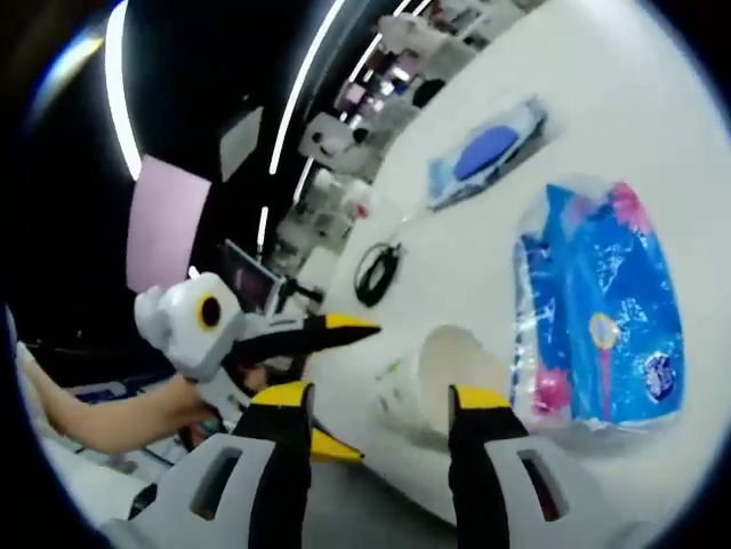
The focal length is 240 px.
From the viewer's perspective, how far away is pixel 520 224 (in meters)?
0.18

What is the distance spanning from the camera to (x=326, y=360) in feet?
1.55

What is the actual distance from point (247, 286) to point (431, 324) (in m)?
0.85

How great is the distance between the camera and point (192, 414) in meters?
0.16

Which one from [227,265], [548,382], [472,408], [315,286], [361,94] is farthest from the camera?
[361,94]

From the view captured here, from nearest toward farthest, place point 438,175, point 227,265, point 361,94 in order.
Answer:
1. point 438,175
2. point 227,265
3. point 361,94

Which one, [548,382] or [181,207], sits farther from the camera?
[181,207]

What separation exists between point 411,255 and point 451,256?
0.10 m

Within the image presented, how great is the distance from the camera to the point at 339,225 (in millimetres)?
3464

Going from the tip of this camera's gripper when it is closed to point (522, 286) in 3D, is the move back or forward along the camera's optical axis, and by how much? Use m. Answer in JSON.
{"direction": "forward", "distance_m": 0.021}

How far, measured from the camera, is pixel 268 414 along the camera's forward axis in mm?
71

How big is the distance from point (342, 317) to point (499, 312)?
0.13m

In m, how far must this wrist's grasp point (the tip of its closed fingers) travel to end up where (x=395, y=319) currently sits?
0.17

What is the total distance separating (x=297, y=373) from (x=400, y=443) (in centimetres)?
49.9

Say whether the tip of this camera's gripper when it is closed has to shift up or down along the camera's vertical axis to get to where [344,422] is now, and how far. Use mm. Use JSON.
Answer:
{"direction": "down", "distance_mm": 140}

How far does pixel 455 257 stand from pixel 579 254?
0.15 metres

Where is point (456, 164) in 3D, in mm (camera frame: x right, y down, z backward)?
(113, -166, -308)

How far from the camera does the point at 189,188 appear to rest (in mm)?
579

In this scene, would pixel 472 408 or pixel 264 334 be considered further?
pixel 264 334

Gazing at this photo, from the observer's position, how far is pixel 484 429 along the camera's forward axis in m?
0.06

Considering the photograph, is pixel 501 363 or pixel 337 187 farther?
pixel 337 187

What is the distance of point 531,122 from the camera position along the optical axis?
0.19 meters

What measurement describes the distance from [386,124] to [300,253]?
343.8 centimetres

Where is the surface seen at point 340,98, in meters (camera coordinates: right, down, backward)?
(-0.548, -2.688, -2.854)

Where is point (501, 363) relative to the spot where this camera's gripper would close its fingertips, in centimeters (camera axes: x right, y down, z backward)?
(7.3, 0.1, -1.4)

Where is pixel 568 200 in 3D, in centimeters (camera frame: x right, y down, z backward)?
(11.3, -4.7, -10.5)

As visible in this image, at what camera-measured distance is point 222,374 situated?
0.494ft
